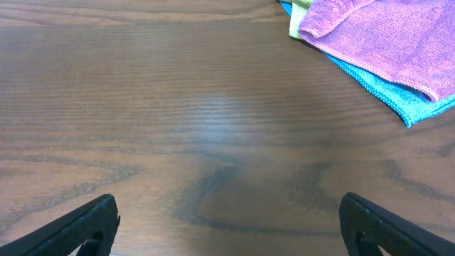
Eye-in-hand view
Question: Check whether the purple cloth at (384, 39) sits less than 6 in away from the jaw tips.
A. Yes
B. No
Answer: B.

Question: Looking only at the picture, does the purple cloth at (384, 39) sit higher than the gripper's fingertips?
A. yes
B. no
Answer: A.

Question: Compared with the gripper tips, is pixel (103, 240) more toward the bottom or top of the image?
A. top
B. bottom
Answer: B.

